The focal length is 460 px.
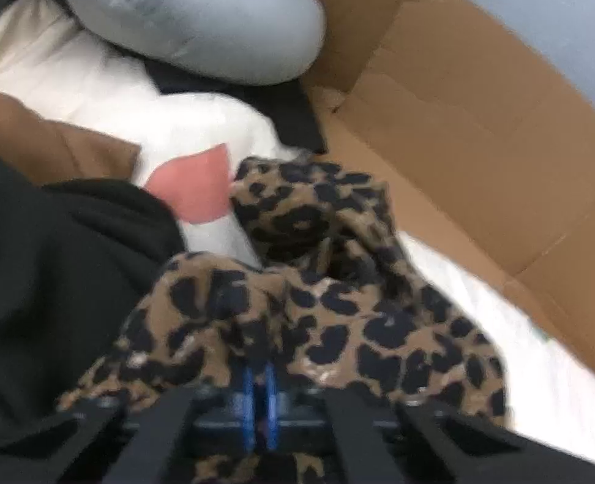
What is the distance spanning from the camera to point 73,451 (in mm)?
66

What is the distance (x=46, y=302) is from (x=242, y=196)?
14.3 cm

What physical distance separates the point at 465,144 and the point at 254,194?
31.6 centimetres

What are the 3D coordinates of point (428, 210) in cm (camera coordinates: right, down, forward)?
(16.0, -3.9, 53.9)

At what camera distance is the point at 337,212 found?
26.6cm

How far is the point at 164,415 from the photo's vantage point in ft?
0.285

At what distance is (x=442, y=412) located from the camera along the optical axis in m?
0.091

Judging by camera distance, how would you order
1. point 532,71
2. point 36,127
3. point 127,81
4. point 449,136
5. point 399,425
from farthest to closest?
1. point 449,136
2. point 532,71
3. point 127,81
4. point 36,127
5. point 399,425

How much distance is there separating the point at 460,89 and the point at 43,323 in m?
0.458

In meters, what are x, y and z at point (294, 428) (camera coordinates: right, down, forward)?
(0.000, 0.042, 0.096)

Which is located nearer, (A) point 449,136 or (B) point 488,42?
(B) point 488,42

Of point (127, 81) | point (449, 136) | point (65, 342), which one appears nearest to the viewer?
point (65, 342)

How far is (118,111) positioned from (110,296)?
0.165m

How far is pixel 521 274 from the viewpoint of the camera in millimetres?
526

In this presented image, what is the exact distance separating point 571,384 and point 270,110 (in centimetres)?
46.6

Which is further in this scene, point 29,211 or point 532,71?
point 532,71

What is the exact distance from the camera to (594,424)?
43.8cm

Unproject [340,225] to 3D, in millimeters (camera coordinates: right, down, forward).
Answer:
(25, -9, 263)

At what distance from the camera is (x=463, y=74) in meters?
0.449

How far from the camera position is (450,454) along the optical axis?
70mm

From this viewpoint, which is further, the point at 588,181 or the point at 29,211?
the point at 588,181

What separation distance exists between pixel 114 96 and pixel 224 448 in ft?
0.990

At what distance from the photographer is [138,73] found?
33.5cm
